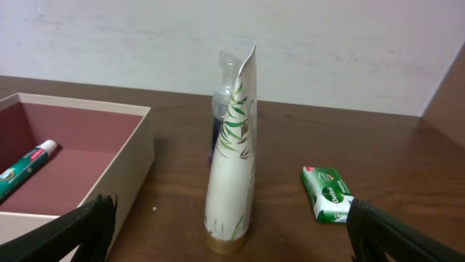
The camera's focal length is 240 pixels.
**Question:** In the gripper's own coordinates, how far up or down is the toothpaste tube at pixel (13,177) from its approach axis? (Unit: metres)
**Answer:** down: 0.102

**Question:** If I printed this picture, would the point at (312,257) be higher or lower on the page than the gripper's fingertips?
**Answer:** lower

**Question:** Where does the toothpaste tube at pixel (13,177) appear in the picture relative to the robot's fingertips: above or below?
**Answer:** above

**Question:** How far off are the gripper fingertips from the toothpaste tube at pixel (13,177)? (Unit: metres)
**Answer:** 0.333

